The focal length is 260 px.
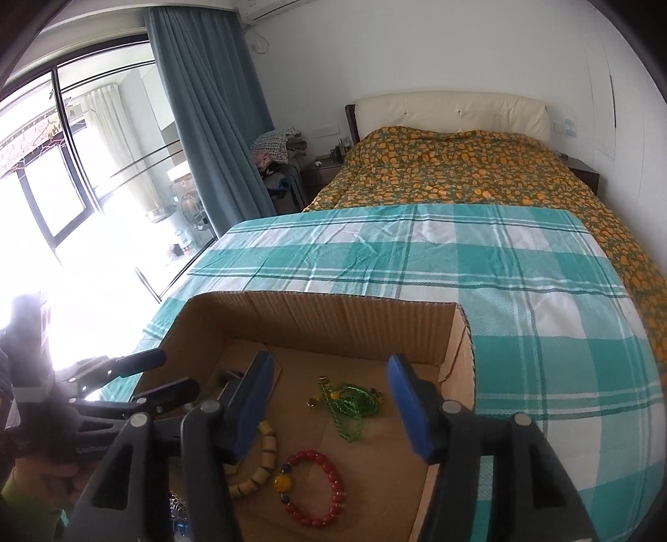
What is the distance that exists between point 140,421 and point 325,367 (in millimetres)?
223

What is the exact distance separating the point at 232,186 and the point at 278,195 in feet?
1.714

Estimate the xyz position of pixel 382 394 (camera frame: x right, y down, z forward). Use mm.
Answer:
(51, 102, 228)

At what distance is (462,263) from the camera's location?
335mm

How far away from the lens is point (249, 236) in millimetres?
600

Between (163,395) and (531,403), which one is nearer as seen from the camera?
(163,395)

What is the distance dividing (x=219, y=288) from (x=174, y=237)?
269.5cm

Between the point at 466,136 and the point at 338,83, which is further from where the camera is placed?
the point at 338,83

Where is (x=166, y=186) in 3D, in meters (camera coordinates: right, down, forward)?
(-1.882, -1.177, 2.357)

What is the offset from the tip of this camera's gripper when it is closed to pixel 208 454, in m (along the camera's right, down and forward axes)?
(-0.033, 0.007, -0.078)

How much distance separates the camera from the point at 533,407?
0.539 ft

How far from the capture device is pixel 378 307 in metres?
0.202

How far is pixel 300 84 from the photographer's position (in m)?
1.792

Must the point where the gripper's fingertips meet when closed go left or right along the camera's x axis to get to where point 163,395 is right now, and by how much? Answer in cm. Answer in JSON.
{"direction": "left", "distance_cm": 11.4}

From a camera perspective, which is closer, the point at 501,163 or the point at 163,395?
the point at 163,395

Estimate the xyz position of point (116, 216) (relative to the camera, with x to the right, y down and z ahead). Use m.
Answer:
(-2.340, -0.790, 2.009)

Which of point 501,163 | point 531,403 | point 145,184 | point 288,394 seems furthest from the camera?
point 145,184

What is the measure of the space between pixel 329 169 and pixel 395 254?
6.577 feet

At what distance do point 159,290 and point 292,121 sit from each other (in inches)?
76.00

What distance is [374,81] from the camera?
1590mm

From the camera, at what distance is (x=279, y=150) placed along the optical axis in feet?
6.374

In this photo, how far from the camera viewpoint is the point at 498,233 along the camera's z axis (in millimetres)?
362

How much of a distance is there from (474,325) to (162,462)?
0.298m

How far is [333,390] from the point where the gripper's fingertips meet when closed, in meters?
0.130

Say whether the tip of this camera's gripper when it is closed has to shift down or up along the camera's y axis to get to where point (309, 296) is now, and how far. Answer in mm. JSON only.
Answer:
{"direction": "up", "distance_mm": 29}

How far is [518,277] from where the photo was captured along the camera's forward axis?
11.13 inches

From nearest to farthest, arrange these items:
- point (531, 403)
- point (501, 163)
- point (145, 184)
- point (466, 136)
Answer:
1. point (531, 403)
2. point (501, 163)
3. point (466, 136)
4. point (145, 184)
